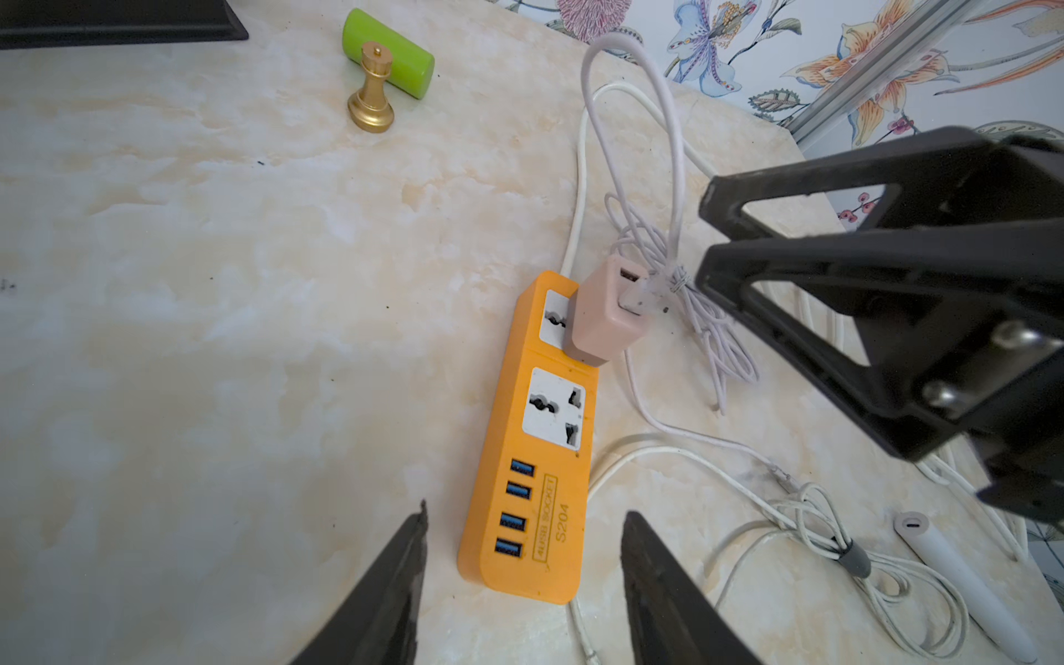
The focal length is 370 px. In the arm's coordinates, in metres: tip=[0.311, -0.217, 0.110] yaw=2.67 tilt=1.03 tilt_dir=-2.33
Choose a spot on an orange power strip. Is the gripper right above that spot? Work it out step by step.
Orange power strip: at (529, 461)
Going straight down, the gripper lands at: (435, 538)
Gap right in the picture ≈ 0.033 m
Gap up in the picture ≈ 0.029 m
Picture right, in the arm's axes = (cos(yaw), sin(yaw)) = (cos(2.67), sin(2.67)) = (-0.891, 0.454)
Picture up, in the arm's axes = (-sin(yaw), cos(yaw)) = (-0.454, -0.891)
Move = gap right × picture right + gap up × picture up = 0.033 × (-0.891, 0.454) + 0.029 × (-0.454, -0.891) = (-0.043, -0.011) m
Goal = tip + move = (0.311, -0.217) + (-0.043, -0.011) = (0.268, -0.228) m
Length of the move = √((-0.043)² + (-0.011)²) = 0.044 m
Lined up (within 0.02 m)? 0.044 ≥ 0.02, so no
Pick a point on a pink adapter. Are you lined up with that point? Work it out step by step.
Pink adapter: at (599, 313)
Going straight down, the gripper lands at: (435, 538)
Gap right in the picture ≈ 0.054 m
Gap up in the picture ≈ 0.090 m
Picture right, in the arm's axes = (cos(yaw), sin(yaw)) = (cos(2.67), sin(2.67)) = (-0.891, 0.454)
Picture up, in the arm's axes = (-sin(yaw), cos(yaw)) = (-0.454, -0.891)
Move = gap right × picture right + gap up × picture up = 0.054 × (-0.891, 0.454) + 0.090 × (-0.454, -0.891) = (-0.089, -0.056) m
Goal = tip + move = (0.311, -0.217) + (-0.089, -0.056) = (0.222, -0.273) m
Length of the move = √((-0.089)² + (-0.056)²) = 0.105 m
Lined up (within 0.02 m)? 0.105 ≥ 0.02, so no
